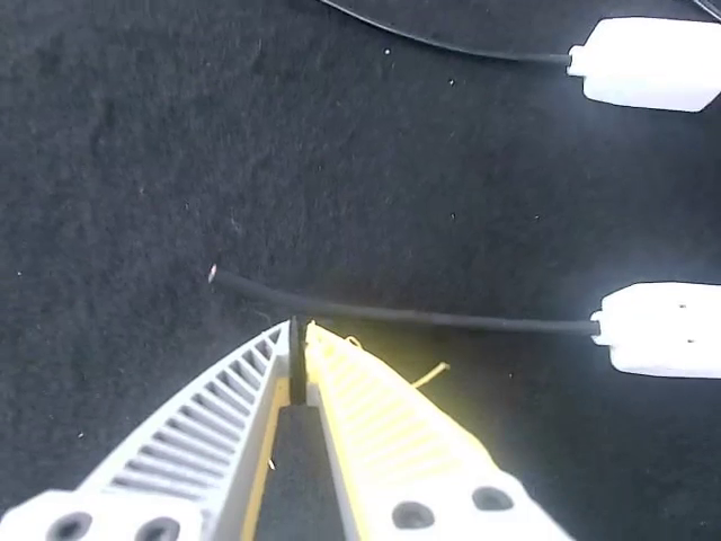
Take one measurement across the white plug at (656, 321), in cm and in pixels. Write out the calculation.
Physical span ≈ 3.2 cm
Endpoints: (656, 283), (656, 375)
Span in the image = 375 - 283 = 92 px
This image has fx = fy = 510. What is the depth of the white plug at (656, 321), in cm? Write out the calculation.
Distance = focal length · physical span / span in the image = 510 · 3.2 / 92 = 17.7 cm
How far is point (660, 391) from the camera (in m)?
0.179
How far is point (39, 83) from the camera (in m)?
0.206
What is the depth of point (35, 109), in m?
0.203
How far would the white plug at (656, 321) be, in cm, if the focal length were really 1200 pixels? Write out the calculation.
Distance = focal length · physical span / span in the image = 1200 · 3.2 / 92 = 41.7 cm
